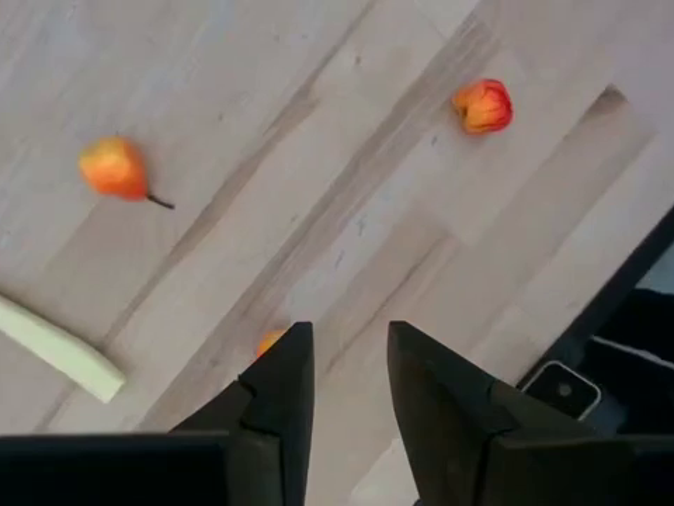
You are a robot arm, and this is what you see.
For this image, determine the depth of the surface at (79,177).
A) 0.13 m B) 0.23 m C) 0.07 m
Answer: B) 0.23 m
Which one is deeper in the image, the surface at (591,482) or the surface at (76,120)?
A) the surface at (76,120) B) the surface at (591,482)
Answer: A) the surface at (76,120)
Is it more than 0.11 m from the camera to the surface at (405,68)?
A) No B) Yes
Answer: B) Yes
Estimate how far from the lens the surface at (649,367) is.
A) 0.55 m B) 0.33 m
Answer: B) 0.33 m
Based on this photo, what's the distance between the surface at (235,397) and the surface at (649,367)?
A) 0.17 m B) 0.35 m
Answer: B) 0.35 m
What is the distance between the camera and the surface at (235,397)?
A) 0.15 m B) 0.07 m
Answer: B) 0.07 m
